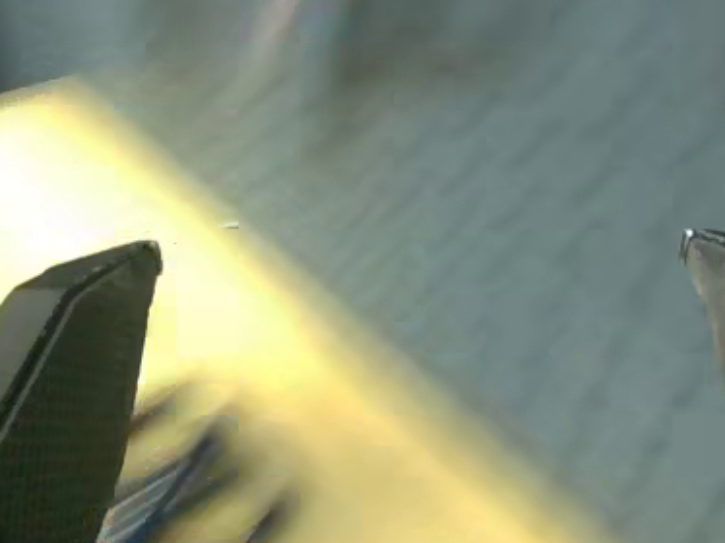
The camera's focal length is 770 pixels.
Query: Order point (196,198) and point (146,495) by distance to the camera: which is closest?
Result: point (146,495)
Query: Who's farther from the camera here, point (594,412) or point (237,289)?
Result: point (237,289)
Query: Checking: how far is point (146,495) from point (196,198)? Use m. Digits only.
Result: 0.155
